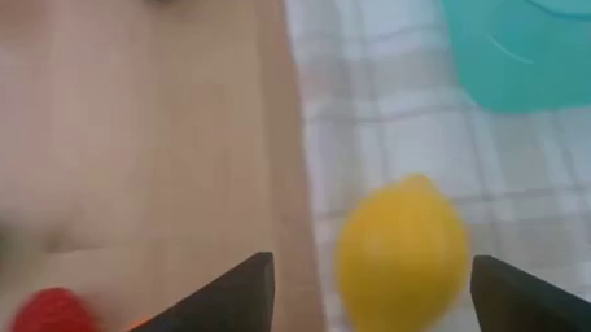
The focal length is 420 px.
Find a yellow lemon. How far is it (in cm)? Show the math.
Position in the image: (405, 240)
Opposite edges: (348, 307), (454, 210)
Apparent size = √((454 − 348)² + (307 − 210)²) = 144 px
Physical size ≈ 4.5 cm
Depth = focal length × physical size / apparent size = 420 × 4.5 / 144 = 13.1 cm
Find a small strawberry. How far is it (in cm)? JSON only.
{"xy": [53, 330], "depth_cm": 14.4}
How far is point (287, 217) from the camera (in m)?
0.172
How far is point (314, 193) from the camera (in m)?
0.166
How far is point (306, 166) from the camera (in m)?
0.180
